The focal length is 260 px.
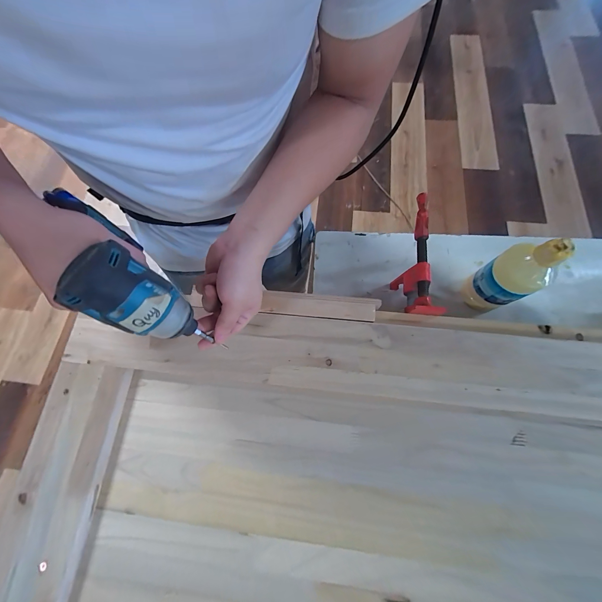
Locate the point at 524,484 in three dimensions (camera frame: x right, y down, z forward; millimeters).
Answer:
(267, 218, 312)

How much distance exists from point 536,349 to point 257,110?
17.16 inches

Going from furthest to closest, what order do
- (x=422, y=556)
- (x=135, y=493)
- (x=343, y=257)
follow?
1. (x=343, y=257)
2. (x=135, y=493)
3. (x=422, y=556)

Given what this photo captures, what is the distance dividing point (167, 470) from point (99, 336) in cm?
21.3

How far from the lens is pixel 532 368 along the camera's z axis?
0.334 meters

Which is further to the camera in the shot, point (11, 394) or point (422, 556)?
point (11, 394)

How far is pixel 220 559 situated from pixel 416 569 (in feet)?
0.745

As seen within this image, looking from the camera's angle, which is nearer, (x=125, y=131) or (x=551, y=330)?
(x=125, y=131)

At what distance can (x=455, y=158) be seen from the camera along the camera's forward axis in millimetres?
1492

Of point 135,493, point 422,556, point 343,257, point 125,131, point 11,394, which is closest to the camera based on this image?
point 125,131

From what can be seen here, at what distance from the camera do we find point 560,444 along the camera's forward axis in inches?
12.74

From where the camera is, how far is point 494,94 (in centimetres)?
175.8

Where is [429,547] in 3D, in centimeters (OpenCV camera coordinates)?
(14.7, 28.2, 30.0)

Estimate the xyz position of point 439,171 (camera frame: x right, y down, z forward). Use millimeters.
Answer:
(794, -745, 1507)

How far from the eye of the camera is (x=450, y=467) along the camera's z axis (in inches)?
12.63

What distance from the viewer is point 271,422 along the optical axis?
1.148 ft

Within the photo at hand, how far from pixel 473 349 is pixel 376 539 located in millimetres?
260

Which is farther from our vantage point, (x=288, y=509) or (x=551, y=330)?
(x=551, y=330)

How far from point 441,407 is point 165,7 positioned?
0.440 m

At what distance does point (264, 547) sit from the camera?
31.3 cm

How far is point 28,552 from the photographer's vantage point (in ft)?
1.012

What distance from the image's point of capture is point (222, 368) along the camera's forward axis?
373 mm

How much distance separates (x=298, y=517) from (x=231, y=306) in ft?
0.885
